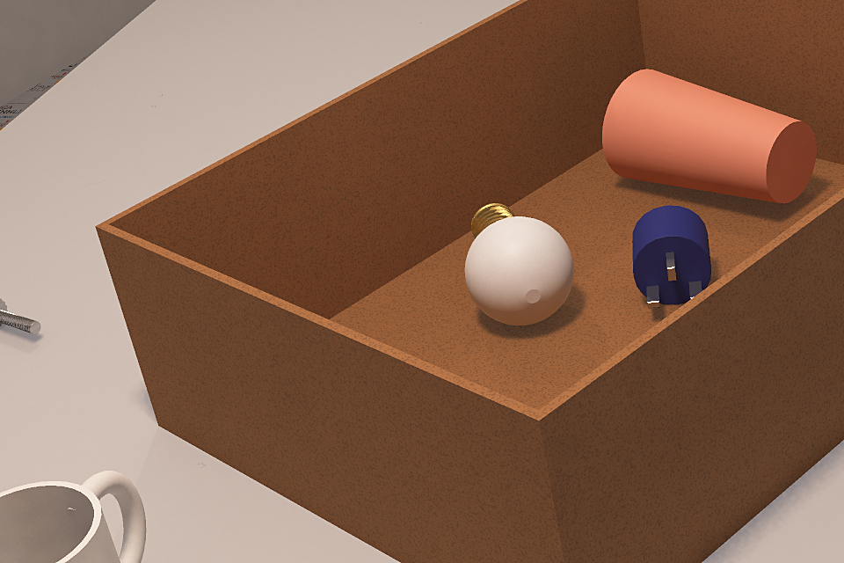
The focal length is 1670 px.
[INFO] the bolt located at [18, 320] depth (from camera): 97.3cm.
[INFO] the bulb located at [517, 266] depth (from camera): 85.0cm.
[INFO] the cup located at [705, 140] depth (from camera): 92.7cm.
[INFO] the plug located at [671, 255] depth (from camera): 85.6cm.
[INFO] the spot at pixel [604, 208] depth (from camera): 98.2cm.
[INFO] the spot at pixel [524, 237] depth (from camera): 85.5cm.
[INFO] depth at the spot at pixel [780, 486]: 73.0cm.
